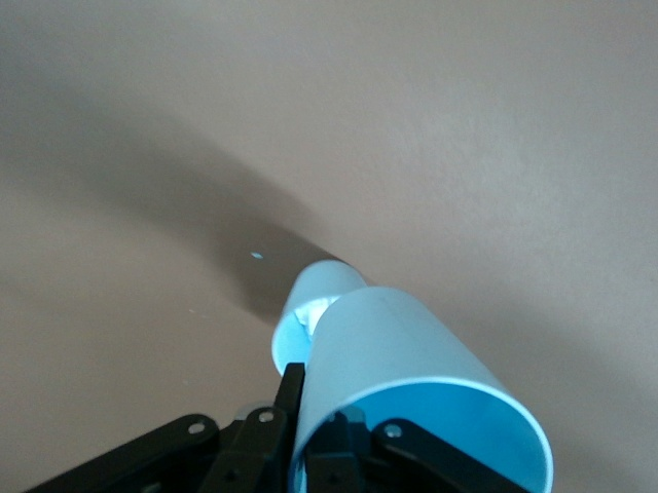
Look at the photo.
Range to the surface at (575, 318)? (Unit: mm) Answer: 338 mm
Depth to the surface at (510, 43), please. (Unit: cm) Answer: 26.3 cm
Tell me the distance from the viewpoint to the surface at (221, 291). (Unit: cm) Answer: 31.7 cm
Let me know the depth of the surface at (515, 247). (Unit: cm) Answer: 31.3 cm
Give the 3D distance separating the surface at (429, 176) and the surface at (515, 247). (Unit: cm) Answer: 9.2 cm
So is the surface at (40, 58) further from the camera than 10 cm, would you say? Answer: Yep
